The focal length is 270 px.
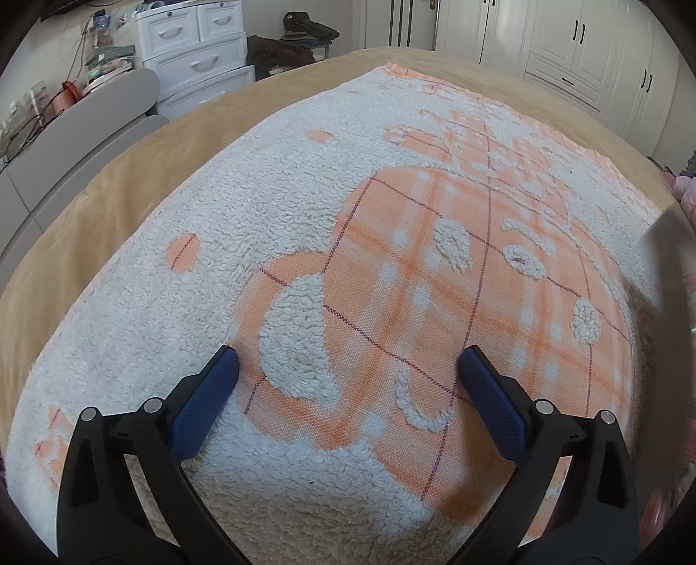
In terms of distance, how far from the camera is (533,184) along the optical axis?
0.565 feet

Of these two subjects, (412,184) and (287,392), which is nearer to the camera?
(287,392)

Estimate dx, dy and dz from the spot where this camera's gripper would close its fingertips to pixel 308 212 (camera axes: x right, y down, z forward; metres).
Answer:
(-0.020, -0.068, 0.004)

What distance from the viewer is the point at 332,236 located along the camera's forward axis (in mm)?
126

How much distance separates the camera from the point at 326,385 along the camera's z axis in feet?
0.290

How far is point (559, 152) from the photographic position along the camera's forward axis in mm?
233

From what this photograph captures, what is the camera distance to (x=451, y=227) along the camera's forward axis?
0.133 meters

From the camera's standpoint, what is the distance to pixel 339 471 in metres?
0.070

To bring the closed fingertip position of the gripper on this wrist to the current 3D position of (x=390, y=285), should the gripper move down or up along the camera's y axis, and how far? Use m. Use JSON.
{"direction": "up", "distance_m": 0.031}

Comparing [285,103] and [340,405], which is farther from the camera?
[285,103]

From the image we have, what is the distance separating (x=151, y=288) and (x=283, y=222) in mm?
75

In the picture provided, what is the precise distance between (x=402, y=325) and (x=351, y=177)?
94 millimetres

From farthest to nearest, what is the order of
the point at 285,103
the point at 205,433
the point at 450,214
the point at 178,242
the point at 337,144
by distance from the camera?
1. the point at 285,103
2. the point at 337,144
3. the point at 450,214
4. the point at 178,242
5. the point at 205,433

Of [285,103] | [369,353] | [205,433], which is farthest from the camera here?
[285,103]

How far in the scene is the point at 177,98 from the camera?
27.37 inches

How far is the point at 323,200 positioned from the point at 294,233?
27mm

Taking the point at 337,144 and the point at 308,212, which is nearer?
the point at 308,212

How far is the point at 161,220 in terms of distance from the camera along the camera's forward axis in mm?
128

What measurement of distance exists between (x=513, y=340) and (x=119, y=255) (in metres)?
0.206

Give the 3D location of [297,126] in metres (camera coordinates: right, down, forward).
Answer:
(-0.041, -0.123, 0.192)

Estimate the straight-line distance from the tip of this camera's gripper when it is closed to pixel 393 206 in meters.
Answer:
0.077

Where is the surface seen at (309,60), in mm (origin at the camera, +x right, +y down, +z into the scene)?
(-194, -1112, 1034)

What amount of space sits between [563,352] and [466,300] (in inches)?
2.29

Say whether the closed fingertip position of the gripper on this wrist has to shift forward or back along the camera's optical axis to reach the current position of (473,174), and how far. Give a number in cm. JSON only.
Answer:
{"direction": "forward", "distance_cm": 3.6}

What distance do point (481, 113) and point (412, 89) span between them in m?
0.100

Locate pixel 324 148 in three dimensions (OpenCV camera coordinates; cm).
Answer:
(-1.6, -8.9, 17.1)

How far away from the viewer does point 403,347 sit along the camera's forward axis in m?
0.098
